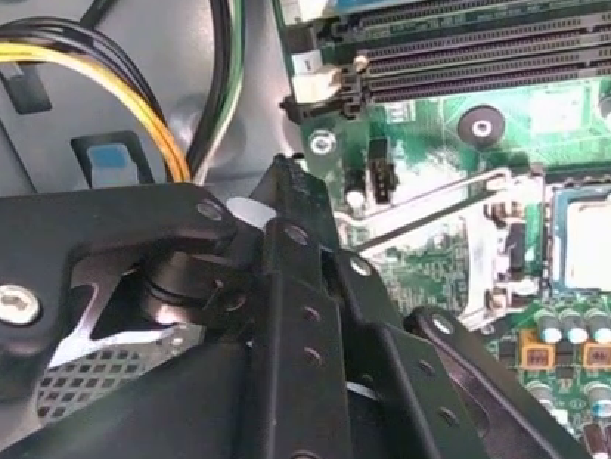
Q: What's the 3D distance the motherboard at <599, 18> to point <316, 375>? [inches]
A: That's roughly 4.4 inches.
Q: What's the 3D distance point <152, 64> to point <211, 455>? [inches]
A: That's roughly 5.5 inches.
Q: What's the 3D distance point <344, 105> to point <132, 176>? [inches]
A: That's roughly 3.5 inches.
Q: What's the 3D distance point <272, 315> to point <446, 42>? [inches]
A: That's roughly 3.6 inches.
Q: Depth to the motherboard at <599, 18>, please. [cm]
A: 14.0 centimeters.
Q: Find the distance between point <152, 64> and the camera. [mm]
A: About 179 millimeters.
